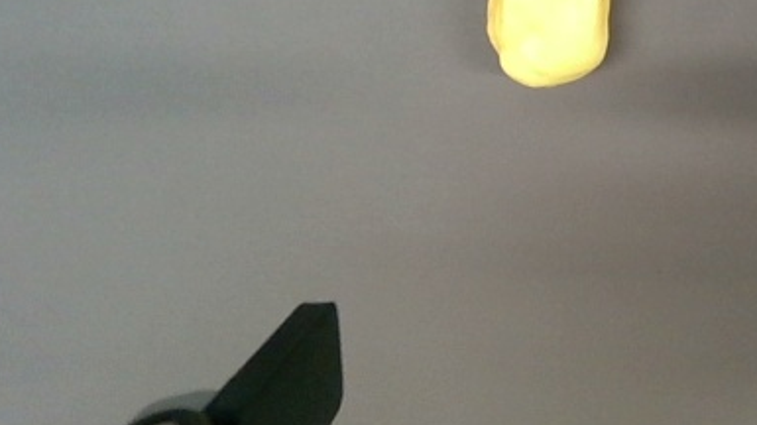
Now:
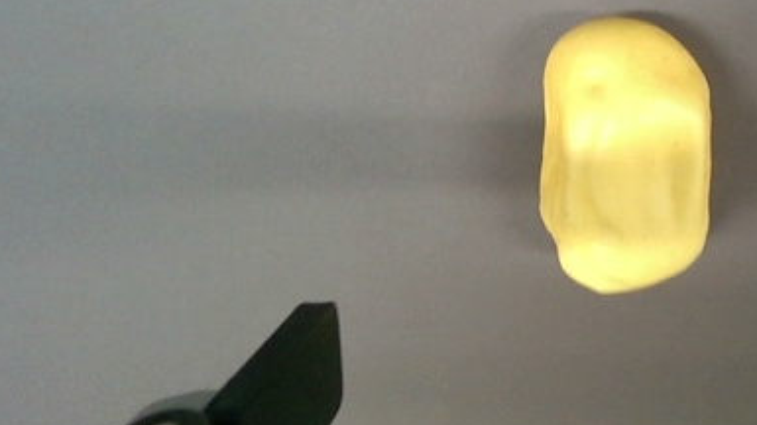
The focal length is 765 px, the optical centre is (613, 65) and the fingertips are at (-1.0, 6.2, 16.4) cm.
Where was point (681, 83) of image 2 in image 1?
out of view
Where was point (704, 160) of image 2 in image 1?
out of view
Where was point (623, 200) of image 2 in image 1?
[543, 9]
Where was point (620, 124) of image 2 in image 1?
out of view
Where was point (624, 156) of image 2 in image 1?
out of view
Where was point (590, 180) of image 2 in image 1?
out of view
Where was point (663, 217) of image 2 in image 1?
[572, 23]
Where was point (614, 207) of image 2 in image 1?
[537, 14]
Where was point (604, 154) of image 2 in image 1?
out of view
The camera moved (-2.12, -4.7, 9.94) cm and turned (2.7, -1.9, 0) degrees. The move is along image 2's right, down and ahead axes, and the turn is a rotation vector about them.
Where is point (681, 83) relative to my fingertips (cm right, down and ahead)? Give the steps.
In image 1: out of view, so can't triangulate
Depth by eye: about 21.4 cm
Right of the camera = (x - centre x) * depth / focal length = (681 - 613) * 21.4 / 765 = 1.9 cm
Down from the camera = (y - centre y) * depth / focal length = (83 - 65) * 21.4 / 765 = 0.5 cm
Offset = (right, down, depth) - fingertips = (1.9, 0.5, 21.4) - (-1.0, 6.2, 16.4) = (2.9, -5.7, 5.0) cm
Between the fingers? no
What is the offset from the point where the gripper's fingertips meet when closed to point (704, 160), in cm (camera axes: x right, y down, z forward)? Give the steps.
In image 1: out of view, so can't triangulate
Depth by eye: about 22.0 cm
Right of the camera = (x - centre x) * depth / focal length = (704 - 613) * 22.0 / 765 = 2.6 cm
Down from the camera = (y - centre y) * depth / focal length = (160 - 65) * 22.0 / 765 = 2.7 cm
Offset = (right, down, depth) - fingertips = (2.6, 2.7, 22.0) - (-1.0, 6.2, 16.4) = (3.6, -3.5, 5.6) cm
Between the fingers? no
